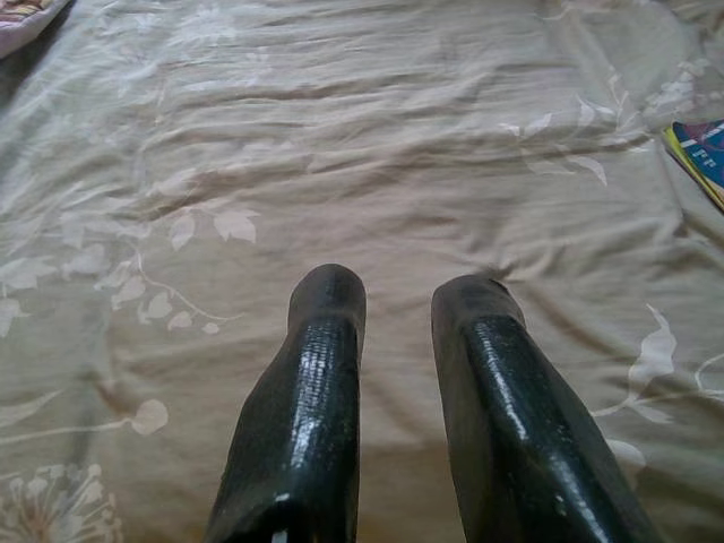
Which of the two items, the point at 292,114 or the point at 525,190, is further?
the point at 292,114

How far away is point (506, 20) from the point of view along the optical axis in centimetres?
48.6

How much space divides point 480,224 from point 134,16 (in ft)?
1.563

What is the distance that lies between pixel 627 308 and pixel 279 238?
238 millimetres

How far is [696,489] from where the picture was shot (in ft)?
0.796

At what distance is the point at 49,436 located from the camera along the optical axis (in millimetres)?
263

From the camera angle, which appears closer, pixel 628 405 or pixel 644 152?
pixel 628 405

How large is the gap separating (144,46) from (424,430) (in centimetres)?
48.6

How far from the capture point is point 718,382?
260 millimetres

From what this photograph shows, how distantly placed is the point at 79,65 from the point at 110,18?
0.304 feet

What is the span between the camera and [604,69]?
424 mm

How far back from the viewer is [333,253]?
1.059 ft

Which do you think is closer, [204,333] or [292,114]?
[204,333]

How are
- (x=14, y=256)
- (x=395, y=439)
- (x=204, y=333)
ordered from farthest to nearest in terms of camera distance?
(x=14, y=256) > (x=204, y=333) > (x=395, y=439)

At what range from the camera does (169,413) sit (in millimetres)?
267

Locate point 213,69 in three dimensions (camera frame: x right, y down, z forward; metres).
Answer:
(-0.151, -0.205, 0.459)

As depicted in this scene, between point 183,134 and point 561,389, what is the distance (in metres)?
0.414

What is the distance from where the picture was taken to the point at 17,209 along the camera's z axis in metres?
0.360

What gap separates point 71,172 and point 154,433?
0.248 meters

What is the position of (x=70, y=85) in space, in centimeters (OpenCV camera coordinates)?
(-28.9, -18.5, 44.9)

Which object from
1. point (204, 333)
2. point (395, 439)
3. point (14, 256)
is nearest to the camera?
point (395, 439)

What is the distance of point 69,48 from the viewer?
0.487 meters

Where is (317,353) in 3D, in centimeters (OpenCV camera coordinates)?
(-0.7, 1.2, 6.7)
